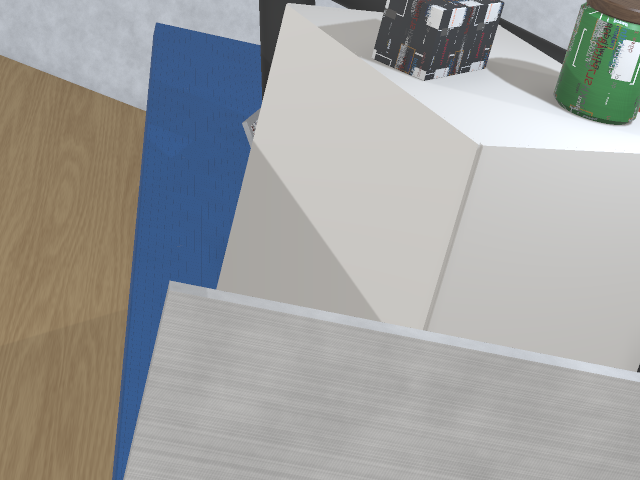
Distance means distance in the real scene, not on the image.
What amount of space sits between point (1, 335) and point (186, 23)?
73.91 inches

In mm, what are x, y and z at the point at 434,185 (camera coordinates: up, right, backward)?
(53, 111, -1612)

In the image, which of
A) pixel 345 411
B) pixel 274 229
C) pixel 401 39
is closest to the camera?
pixel 345 411

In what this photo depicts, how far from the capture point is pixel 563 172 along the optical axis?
1.617m

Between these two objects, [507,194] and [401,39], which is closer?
[507,194]

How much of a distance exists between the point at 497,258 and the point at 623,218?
0.496 ft

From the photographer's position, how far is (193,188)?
2631 millimetres

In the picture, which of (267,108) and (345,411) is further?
(267,108)

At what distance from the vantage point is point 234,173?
8.981 feet

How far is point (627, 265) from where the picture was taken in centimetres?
171.9

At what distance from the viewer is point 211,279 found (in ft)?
7.645

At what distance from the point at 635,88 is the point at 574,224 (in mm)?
168

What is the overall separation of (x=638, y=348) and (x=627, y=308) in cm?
6.1

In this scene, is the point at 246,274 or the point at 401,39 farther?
the point at 246,274

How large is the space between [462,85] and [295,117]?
207 mm

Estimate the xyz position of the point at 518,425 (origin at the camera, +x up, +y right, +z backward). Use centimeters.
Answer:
(-16.7, 17.8, -150.1)

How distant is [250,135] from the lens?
8.092 ft

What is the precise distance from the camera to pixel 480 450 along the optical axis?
59.40 inches

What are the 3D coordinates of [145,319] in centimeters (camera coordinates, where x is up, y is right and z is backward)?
(-10.3, -22.6, -216.5)

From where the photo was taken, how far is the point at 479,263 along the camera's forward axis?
63.69 inches

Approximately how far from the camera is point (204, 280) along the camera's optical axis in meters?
2.321

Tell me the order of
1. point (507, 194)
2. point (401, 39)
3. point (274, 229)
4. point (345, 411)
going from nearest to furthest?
point (345, 411) < point (507, 194) < point (401, 39) < point (274, 229)

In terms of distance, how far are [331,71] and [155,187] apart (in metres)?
0.870
